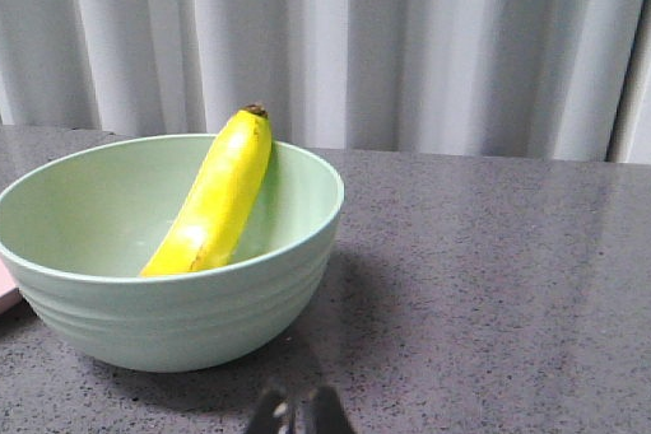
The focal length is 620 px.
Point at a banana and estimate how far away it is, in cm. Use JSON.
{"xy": [200, 242], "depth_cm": 38.0}
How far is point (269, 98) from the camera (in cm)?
70.7
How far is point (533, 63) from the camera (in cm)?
61.9
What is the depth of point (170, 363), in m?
0.313
